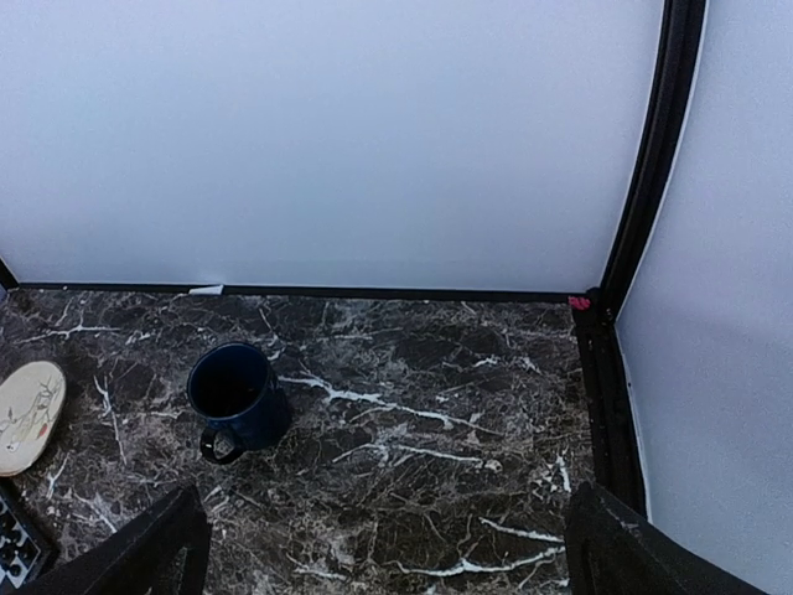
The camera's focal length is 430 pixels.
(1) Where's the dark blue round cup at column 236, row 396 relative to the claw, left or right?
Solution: My answer: left.
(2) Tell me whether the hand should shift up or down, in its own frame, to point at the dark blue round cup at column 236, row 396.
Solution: Shift down.
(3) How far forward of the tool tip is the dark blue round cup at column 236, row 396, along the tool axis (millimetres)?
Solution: 292 mm forward.
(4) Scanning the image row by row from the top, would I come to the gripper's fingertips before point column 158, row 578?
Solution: Yes.
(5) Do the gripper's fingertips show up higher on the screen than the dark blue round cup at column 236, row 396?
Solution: No.
